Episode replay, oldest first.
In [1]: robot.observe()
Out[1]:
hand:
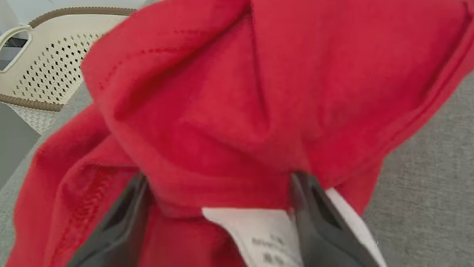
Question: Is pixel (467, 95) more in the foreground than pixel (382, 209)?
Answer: Nope.

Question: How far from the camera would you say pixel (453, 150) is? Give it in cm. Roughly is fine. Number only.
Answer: 12

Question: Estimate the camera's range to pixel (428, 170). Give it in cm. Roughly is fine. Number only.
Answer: 12

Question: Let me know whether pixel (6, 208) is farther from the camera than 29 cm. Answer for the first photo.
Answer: Nope.

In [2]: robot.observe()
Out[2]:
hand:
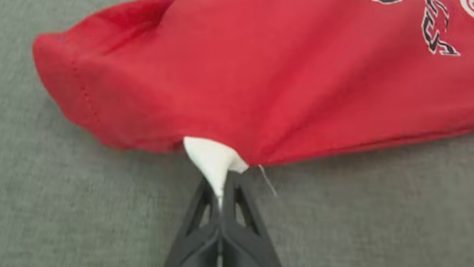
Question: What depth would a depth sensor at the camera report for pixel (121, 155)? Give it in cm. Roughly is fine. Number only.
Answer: 14

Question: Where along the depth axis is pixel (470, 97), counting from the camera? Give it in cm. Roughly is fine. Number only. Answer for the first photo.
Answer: 13

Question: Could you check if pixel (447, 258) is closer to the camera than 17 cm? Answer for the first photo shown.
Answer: Yep.

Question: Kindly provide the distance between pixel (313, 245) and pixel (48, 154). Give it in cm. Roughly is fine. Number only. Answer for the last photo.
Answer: 11

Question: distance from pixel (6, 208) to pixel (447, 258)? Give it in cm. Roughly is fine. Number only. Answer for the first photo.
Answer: 16

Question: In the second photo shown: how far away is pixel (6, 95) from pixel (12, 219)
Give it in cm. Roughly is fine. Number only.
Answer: 6

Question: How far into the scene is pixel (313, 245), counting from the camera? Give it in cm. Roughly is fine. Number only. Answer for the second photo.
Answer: 14

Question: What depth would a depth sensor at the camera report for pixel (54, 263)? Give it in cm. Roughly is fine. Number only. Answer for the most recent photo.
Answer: 11

